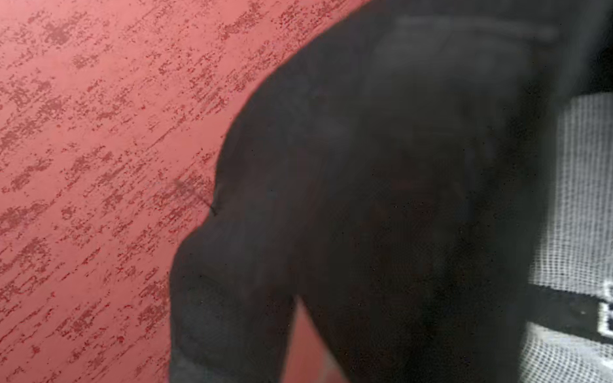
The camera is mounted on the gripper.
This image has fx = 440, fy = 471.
Operator: how far away is point (587,253) from the camera in this shot
(Unit: centimeters)
Robot: 14.8 centimetres
Operator: What depth would a depth sensor at the camera report for point (157,282)? (Unit: centimeters)
Robot: 61.1 centimetres
Operator: what depth is point (572,335) at
(Unit: centimeters)
Robot: 15.2 centimetres
Operator: depth from camera for point (147,325)
(Unit: centimeters)
Robot: 62.2 centimetres
Operator: How far is point (273,26) from where the picture was taken? (Unit: centimeters)
Robot: 58.9 centimetres
Operator: Work out how far point (135,194) is from the camera's viewpoint. (Unit: centimeters)
Robot: 56.3 centimetres
Operator: Estimate how far from the lens point (148,243) is. (Unit: centimeters)
Robot: 59.0 centimetres
Operator: Please give distance of point (135,194) from point (148,243). (Unit: centimeters)
Robot: 6.7 centimetres
